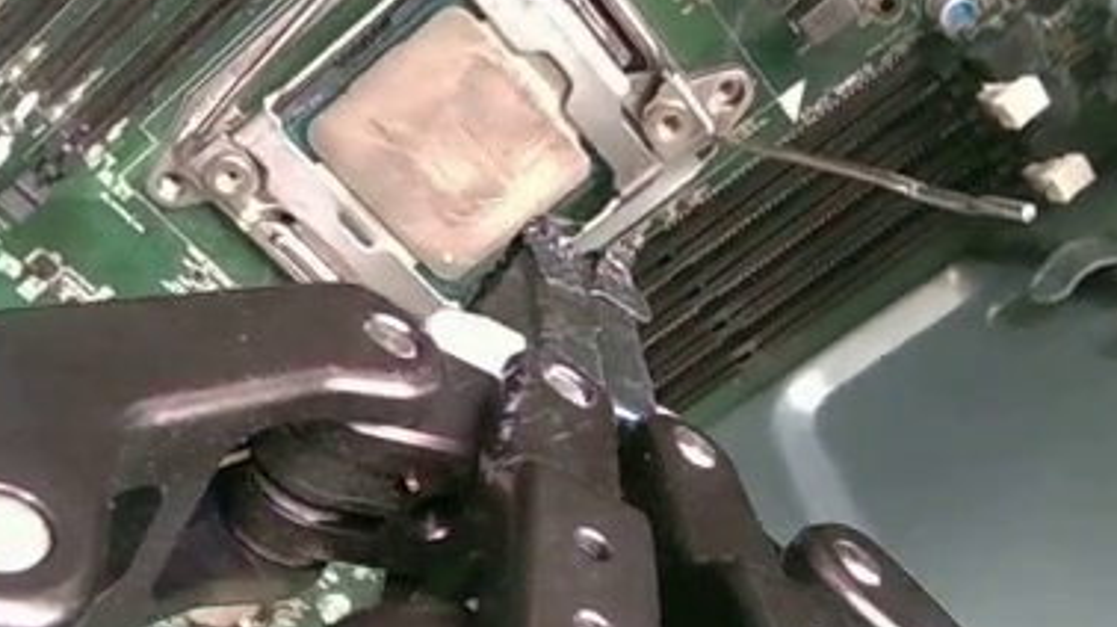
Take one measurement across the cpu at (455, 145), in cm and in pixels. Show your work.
Real span ≈ 4.1 cm
Edges: (380, 221), (532, 68)
Span in the image = √((532 - 380)² + (221 - 68)²) = 216 px
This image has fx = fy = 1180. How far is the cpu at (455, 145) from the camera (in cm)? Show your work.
Depth = focal length × real span / span in the image = 1180 × 4.1 / 216 = 22.4 cm
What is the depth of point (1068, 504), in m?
0.198
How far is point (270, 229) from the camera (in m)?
0.228
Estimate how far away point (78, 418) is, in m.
0.081
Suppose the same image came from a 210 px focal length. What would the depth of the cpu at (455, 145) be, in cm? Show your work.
Depth = focal length × real span / span in the image = 210 × 4.1 / 216 = 4.0 cm
